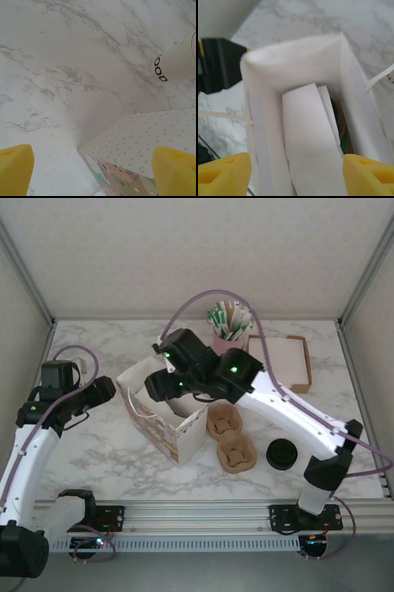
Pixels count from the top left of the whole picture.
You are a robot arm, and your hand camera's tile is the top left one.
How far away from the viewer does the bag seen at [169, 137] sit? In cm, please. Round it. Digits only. 16
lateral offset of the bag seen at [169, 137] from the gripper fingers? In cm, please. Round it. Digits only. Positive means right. 7
